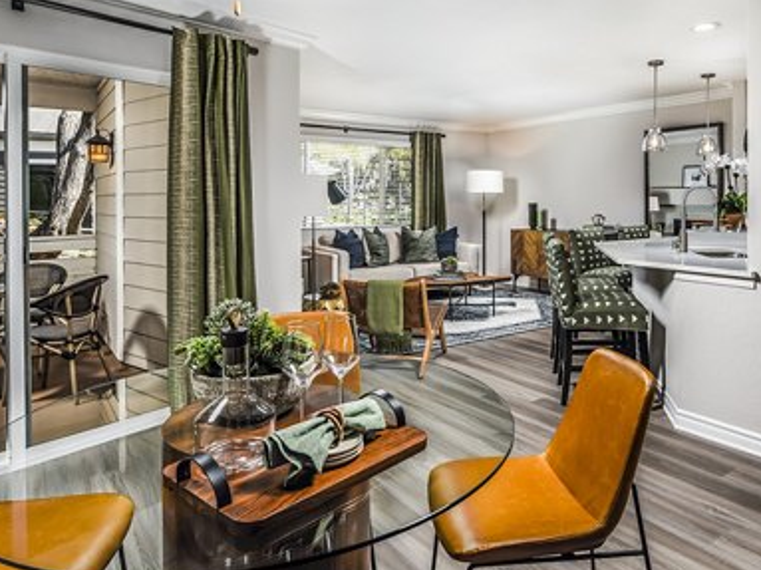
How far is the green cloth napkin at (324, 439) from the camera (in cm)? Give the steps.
Edges: (271, 468), (372, 395)
True size: about 25.9 cm
Apparent size = sqrt((372 - 271)^2 + (468 - 395)^2) = 125 px
Focal length: about 630 px
Depth = focal length * true size / apparent size = 630 * 25.9 / 125 = 130.5 cm
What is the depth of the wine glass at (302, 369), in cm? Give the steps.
Edges: (301, 312), (301, 419)
True size: about 27.8 cm
Apparent size = 419 - 312 = 107 px
Depth = focal length * true size / apparent size = 630 * 27.8 / 107 = 163.7 cm
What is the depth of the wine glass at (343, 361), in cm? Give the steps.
Edges: (337, 311), (343, 399)
True size: about 34.9 cm
Apparent size = sqrt((343 - 337)^2 + (399 - 311)^2) = 88 px
Depth = focal length * true size / apparent size = 630 * 34.9 / 88 = 249.9 cm
